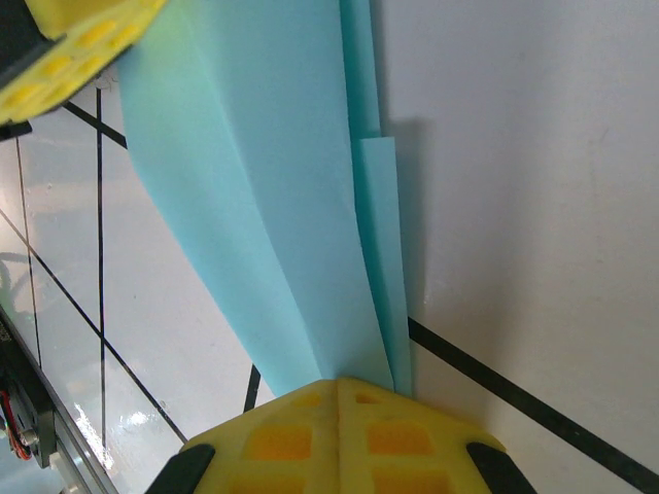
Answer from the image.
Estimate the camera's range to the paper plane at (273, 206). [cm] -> Approximately 9.0cm.
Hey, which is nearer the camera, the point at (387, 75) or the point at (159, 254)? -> The point at (387, 75), by the look of it.
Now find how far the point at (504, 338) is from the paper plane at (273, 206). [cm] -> It comes to 5.3cm.
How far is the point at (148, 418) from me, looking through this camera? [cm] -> The point at (148, 418) sits about 17.3cm away.
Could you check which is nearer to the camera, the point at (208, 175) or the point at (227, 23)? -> The point at (227, 23) is nearer the lens.
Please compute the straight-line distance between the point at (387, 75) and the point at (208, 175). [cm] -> That's roughly 5.7cm.
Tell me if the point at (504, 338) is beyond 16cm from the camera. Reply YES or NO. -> NO
